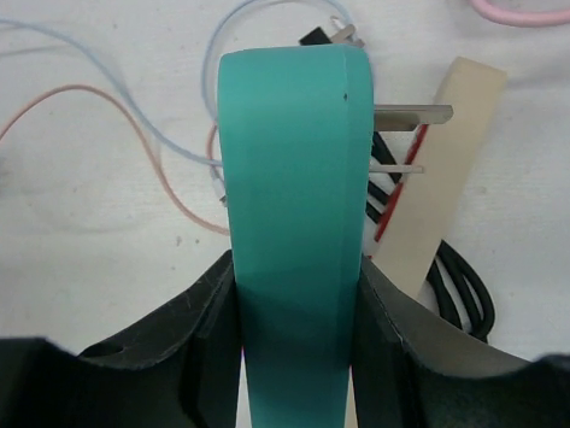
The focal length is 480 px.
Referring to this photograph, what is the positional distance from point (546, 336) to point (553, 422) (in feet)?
0.943

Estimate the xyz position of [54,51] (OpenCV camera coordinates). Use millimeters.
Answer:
(-194, -137, 400)

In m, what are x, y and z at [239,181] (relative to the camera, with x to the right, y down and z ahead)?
(-0.009, -0.006, 0.092)

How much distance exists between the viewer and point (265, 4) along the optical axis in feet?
1.152

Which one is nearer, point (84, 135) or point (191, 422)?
point (191, 422)

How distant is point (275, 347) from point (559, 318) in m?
0.231

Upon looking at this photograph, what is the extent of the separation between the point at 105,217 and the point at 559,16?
32.6 centimetres

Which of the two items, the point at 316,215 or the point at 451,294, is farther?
the point at 451,294

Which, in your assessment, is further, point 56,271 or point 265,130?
point 56,271

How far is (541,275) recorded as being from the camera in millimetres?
284

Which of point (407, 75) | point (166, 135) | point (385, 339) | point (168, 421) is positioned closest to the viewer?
point (168, 421)

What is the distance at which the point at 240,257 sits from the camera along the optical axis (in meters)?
0.104

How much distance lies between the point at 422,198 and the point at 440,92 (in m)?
0.065

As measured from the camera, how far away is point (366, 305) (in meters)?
0.104

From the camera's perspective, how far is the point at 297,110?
0.086m

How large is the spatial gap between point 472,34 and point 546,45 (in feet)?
0.152

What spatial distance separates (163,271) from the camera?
0.354 meters

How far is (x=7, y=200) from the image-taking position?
0.399m

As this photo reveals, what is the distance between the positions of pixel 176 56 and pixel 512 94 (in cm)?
24.5

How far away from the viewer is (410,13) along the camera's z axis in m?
0.321

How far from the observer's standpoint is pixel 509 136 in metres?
0.296

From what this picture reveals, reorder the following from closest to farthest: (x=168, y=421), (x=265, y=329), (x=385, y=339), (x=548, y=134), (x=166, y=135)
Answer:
(x=168, y=421) < (x=385, y=339) < (x=265, y=329) < (x=548, y=134) < (x=166, y=135)

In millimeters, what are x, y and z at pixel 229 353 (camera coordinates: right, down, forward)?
(-13, 32, 109)
